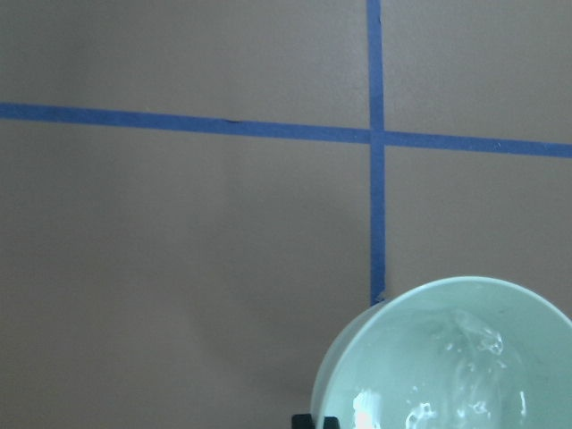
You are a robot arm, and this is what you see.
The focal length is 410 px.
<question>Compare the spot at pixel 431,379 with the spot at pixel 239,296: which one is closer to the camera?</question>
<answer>spot at pixel 431,379</answer>
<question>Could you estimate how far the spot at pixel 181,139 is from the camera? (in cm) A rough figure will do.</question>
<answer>28</answer>
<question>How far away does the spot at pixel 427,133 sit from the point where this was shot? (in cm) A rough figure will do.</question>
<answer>29</answer>
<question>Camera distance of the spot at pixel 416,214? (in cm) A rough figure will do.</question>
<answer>29</answer>
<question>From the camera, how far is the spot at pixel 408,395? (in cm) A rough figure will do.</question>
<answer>22</answer>
